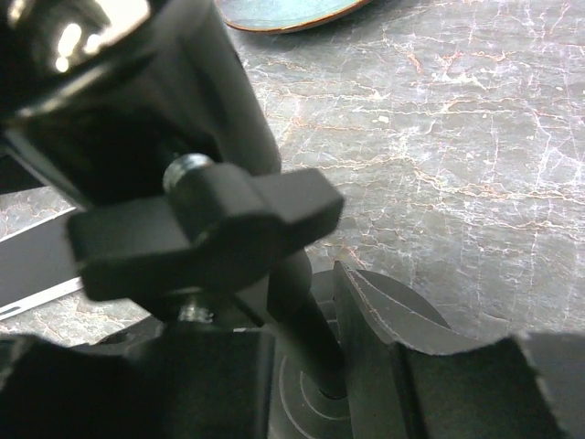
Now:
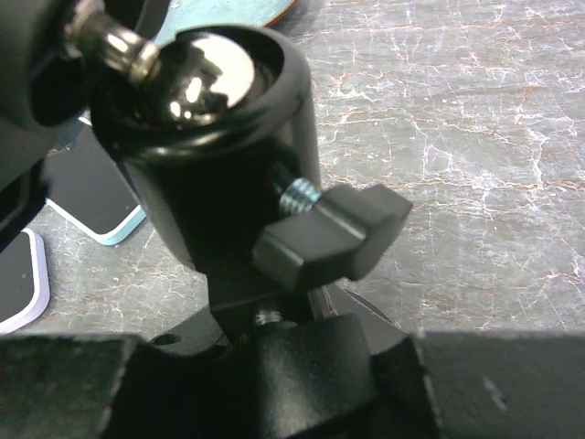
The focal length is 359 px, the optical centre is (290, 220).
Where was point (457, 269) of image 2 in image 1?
[561, 311]
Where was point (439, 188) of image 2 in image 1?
[555, 205]
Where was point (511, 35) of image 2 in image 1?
out of view
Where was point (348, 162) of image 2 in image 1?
[441, 159]
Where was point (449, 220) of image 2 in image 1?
[562, 248]
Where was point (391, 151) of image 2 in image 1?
[498, 151]
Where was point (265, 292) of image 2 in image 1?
moved
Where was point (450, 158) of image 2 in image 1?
[579, 168]
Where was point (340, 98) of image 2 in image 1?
[445, 83]
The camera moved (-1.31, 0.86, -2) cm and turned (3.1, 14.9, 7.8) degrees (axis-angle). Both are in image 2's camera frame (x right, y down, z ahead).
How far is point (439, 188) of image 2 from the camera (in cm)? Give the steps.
In image 1: (555, 205)
Lens distortion: small
Corrected for the turn = (555, 205) rotated by (-3.1, -14.9, -7.8) degrees = (429, 200)
Parallax in y = 200 - 188 = 12 px
Pixels from centre = 200 - 220 = -20 px
Depth = (focal length * move down - pixels from centre * move ahead) / parallax = (359 * 0.86 - (-20) * (-2)) / 12 = (308.74 - 40) / 12 = 268.74 / 12 = 22.4 cm
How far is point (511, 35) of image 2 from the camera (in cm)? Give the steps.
In image 1: out of view, so can't triangulate
Depth by eye: about 29.6 cm
